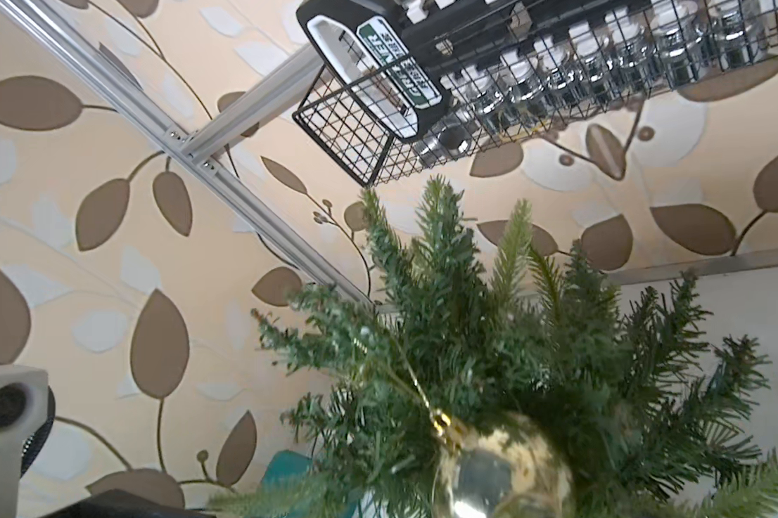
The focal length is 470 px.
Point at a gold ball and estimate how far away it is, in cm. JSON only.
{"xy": [499, 494], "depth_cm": 16.9}
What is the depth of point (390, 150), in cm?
41.9
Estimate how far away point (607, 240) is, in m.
0.598
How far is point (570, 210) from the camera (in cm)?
58.0
